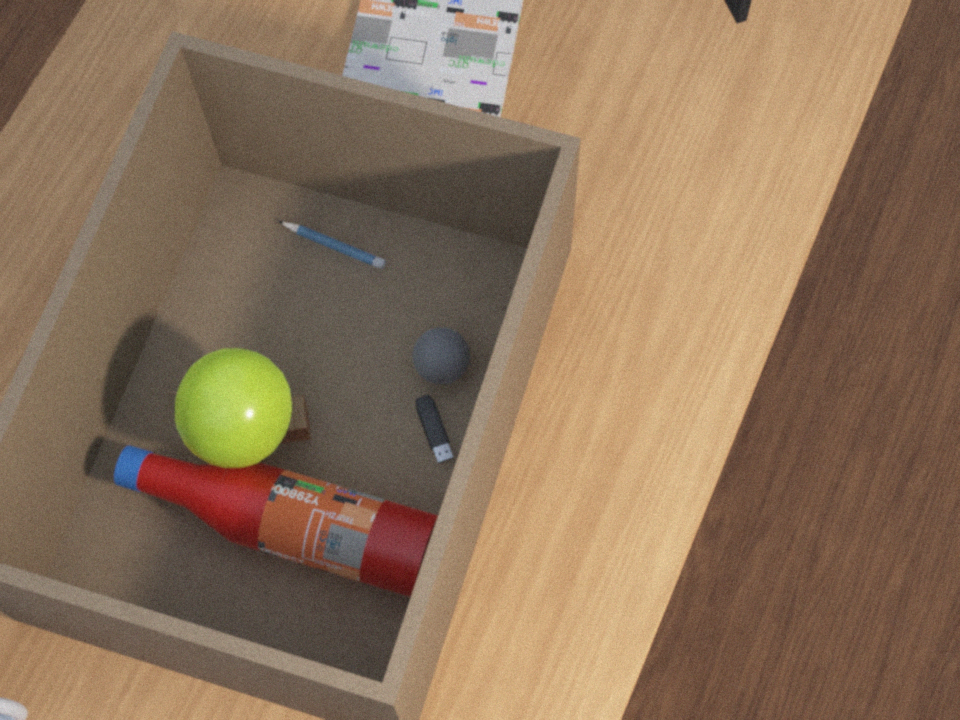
**How far is the pen seen at (336, 245) away from the USB stick seen at (433, 428) (cm)? Digits only.**
17.0

**Check whether the distance from the camera to the surface at (508, 109) exceeds 50 cm.**
yes

**i need the depth for the ball seen at (441, 355)
Use cm. Digits only.**
111.4

